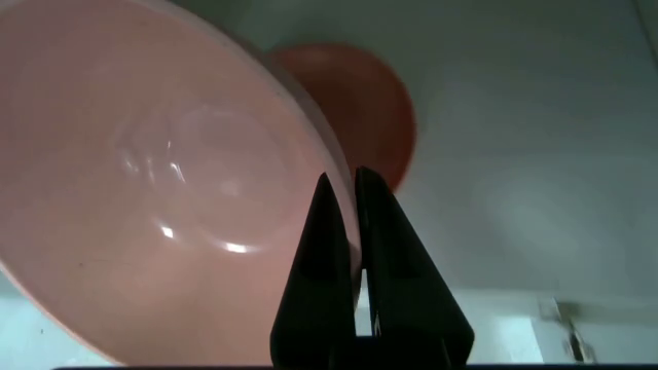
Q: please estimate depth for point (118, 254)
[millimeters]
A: 163 mm
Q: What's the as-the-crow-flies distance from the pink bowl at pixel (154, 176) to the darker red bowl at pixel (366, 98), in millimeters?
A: 146 mm
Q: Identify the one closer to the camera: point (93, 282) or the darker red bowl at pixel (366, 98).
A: point (93, 282)
